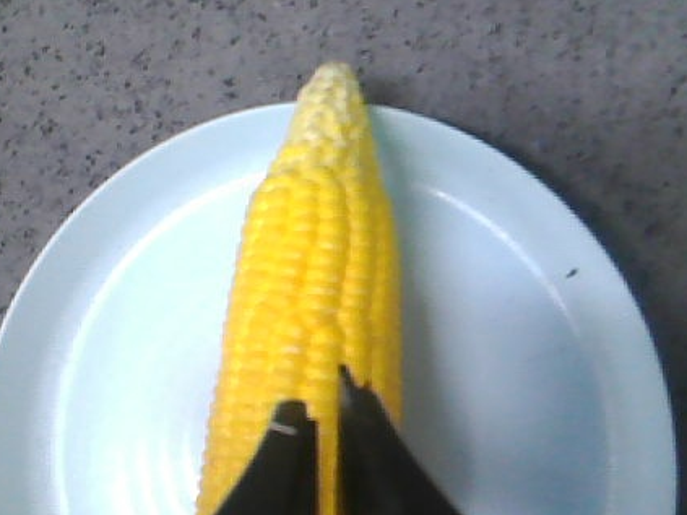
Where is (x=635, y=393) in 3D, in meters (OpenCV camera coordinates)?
(0.071, 0.033, 0.198)

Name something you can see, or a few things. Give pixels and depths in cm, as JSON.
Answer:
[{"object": "plate", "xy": [531, 353], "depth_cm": 21.3}]

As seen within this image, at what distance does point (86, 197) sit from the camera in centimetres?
25.2

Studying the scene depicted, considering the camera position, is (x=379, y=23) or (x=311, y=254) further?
(x=379, y=23)

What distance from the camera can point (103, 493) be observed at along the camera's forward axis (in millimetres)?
229

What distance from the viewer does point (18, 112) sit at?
0.859 feet

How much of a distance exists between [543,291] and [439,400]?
40mm

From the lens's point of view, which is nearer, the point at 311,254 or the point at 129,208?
the point at 311,254

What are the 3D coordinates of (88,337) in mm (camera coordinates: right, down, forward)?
(-76, 24, 238)

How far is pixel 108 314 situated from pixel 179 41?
0.295ft

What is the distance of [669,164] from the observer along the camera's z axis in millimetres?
220

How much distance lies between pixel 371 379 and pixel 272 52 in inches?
4.54

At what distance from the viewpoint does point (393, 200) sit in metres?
0.225

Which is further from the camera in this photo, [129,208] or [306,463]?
[129,208]

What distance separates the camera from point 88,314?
0.238 m

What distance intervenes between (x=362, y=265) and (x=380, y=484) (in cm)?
10.1

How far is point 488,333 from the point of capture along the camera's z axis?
8.53 inches

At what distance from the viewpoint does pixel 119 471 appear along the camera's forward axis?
0.231 m
